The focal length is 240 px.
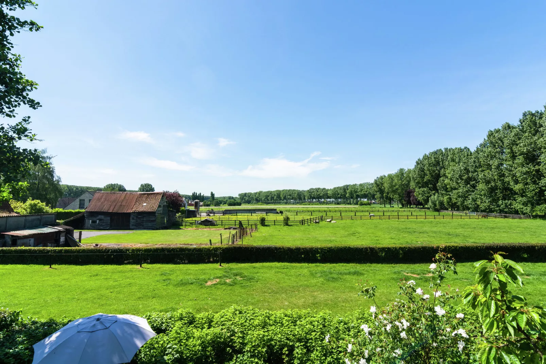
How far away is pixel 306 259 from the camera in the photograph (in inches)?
784

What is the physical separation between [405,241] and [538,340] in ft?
90.2

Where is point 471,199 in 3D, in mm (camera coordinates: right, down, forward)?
(51913, 4590, 63125)

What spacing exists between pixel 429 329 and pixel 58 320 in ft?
40.4

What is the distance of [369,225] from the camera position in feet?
142

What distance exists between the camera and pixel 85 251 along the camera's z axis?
20.2m

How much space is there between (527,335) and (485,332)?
14.5 inches

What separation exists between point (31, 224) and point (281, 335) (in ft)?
103

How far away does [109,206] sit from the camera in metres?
43.2

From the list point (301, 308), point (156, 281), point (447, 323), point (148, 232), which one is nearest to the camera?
point (447, 323)

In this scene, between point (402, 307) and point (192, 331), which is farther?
point (192, 331)

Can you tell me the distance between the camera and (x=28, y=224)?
81.7 feet

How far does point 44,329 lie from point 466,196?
83.5 metres

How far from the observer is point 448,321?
4766 millimetres

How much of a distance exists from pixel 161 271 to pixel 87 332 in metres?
13.4

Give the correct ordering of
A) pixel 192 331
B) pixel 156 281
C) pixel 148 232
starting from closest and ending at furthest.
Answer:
pixel 192 331
pixel 156 281
pixel 148 232

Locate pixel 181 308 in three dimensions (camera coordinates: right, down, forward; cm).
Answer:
(-420, 575, 1099)

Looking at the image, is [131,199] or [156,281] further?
[131,199]

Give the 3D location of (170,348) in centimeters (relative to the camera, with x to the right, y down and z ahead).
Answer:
(-263, 428, 619)

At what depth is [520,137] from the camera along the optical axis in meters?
51.1

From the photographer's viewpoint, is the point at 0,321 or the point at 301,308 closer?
the point at 0,321

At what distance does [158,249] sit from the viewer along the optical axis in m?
19.9

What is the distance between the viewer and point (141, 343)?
5.19 m
